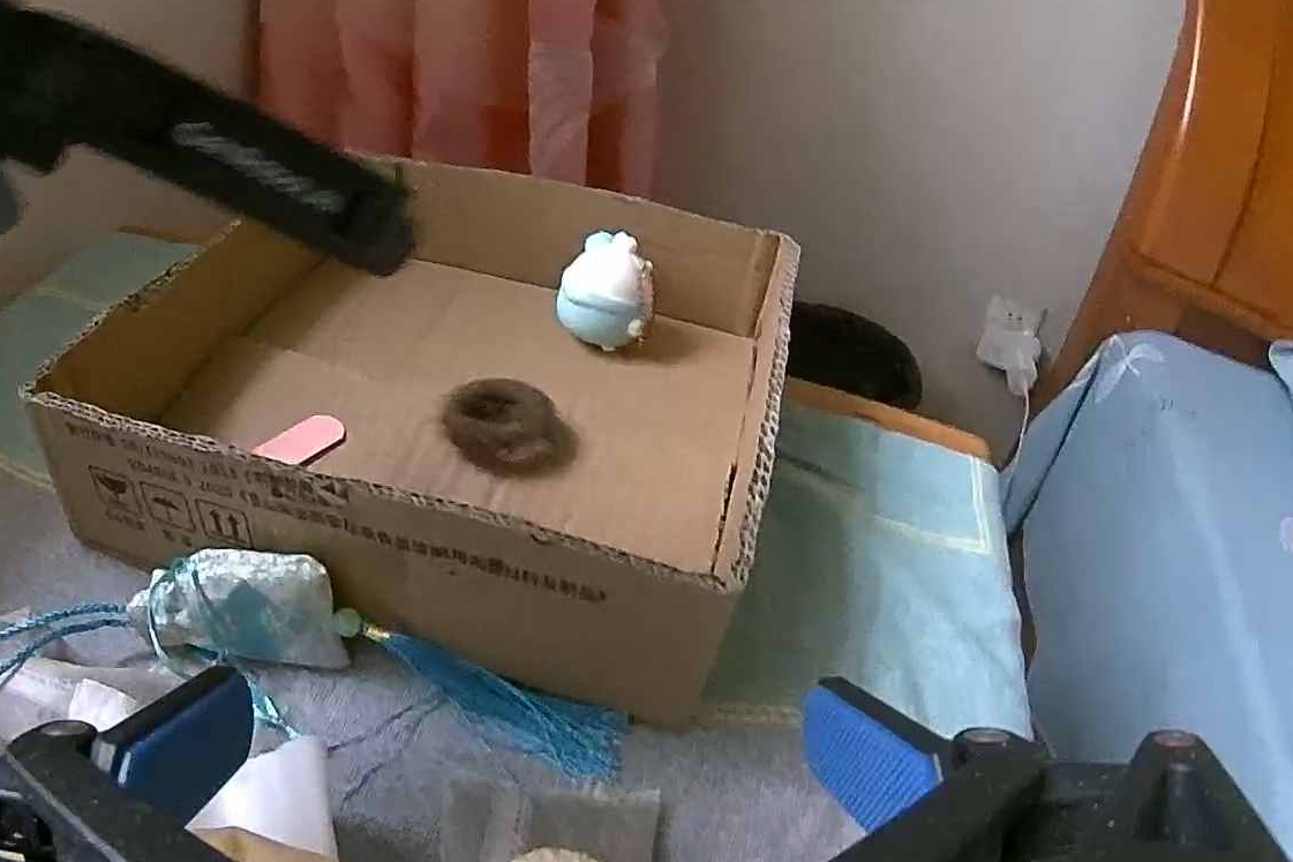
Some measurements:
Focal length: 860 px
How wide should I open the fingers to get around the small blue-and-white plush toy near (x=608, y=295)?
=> 4.6 centimeters
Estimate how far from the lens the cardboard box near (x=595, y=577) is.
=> 24.0 centimeters
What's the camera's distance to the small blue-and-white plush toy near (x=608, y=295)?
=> 39.3 centimeters
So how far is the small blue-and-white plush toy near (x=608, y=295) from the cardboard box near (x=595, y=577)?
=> 19.1 centimeters
